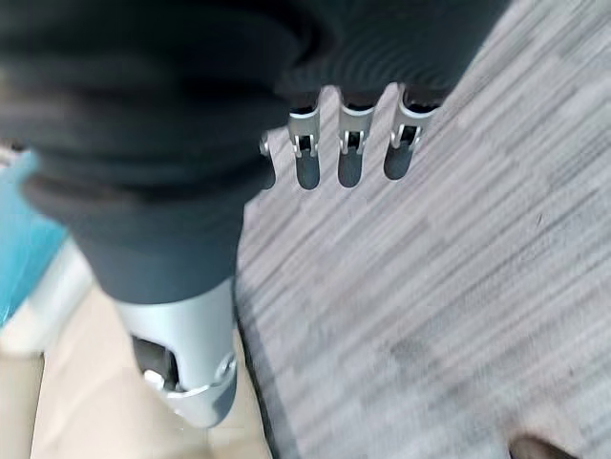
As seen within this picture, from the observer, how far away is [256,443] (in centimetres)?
69.7

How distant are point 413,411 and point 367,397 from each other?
100 mm

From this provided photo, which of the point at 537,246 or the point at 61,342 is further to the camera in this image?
the point at 61,342

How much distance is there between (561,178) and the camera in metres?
0.558

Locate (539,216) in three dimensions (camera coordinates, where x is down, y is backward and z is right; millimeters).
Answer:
(-51, -563, 457)

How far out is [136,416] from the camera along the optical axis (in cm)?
57.9

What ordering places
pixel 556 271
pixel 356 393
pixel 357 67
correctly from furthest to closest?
pixel 356 393 → pixel 556 271 → pixel 357 67

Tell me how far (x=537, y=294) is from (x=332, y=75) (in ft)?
2.096

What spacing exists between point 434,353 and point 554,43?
0.697m

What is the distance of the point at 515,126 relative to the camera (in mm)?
632

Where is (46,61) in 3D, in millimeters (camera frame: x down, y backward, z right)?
(-21, -35, -29)

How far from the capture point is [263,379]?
0.848 m

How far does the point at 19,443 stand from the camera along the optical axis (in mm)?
835

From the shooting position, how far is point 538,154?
1.940 feet

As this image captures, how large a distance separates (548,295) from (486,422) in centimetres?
24.4

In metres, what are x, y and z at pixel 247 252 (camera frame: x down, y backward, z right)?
(0.031, -1.045, -0.160)

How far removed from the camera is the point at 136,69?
40 mm

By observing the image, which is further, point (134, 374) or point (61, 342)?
point (61, 342)

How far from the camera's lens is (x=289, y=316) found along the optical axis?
853 millimetres

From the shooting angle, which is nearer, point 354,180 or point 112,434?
point 354,180

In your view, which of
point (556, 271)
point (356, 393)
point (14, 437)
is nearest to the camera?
point (556, 271)

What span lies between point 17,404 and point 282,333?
828 mm

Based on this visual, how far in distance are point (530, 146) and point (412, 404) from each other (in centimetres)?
56.5
